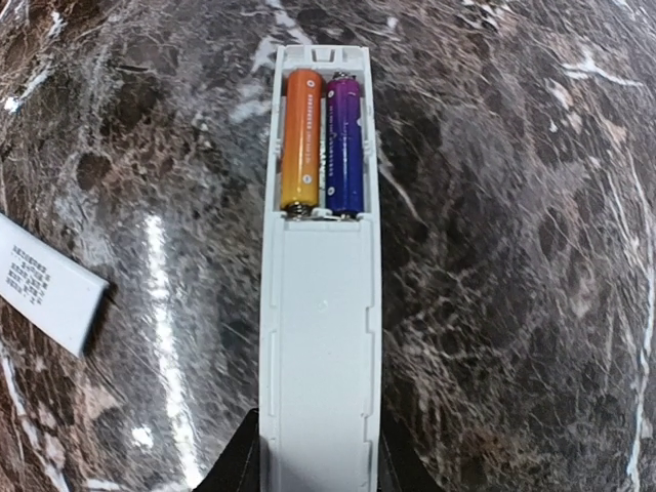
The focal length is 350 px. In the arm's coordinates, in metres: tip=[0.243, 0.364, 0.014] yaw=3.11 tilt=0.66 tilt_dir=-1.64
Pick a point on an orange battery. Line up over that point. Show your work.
Orange battery: at (299, 194)
Going straight down, the gripper lands at: (319, 425)
Gap right in the picture ≈ -0.005 m
Gap up in the picture ≈ 0.062 m
Picture right, in the arm's axes = (cos(yaw), sin(yaw)) = (cos(3.11), sin(3.11)) = (-1.000, 0.032)
Picture up, in the arm's axes = (-sin(yaw), cos(yaw)) = (-0.032, -1.000)
Move = gap right × picture right + gap up × picture up = -0.005 × (-1.000, 0.032) + 0.062 × (-0.032, -1.000) = (0.003, -0.062) m
Target = tip + move = (0.243, 0.364) + (0.003, -0.062) = (0.246, 0.302) m
Length of the move = √(0.003² + (-0.062)²) = 0.062 m
Lined up to begin with (within 0.02 m)? 0.062 ≥ 0.02, so no
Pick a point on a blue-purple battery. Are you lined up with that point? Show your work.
Blue-purple battery: at (344, 159)
Going straight down, the gripper lands at: (319, 425)
Gap right in the picture ≈ 0.006 m
Gap up in the picture ≈ 0.071 m
Picture right, in the arm's axes = (cos(yaw), sin(yaw)) = (cos(3.11), sin(3.11)) = (-1.000, 0.032)
Picture up, in the arm's axes = (-sin(yaw), cos(yaw)) = (-0.032, -1.000)
Move = gap right × picture right + gap up × picture up = 0.006 × (-1.000, 0.032) + 0.071 × (-0.032, -1.000) = (-0.008, -0.071) m
Target = tip + move = (0.243, 0.364) + (-0.008, -0.071) = (0.235, 0.293) m
Length of the move = √((-0.008)² + (-0.071)²) = 0.071 m
Lined up (within 0.02 m)? 0.071 ≥ 0.02, so no
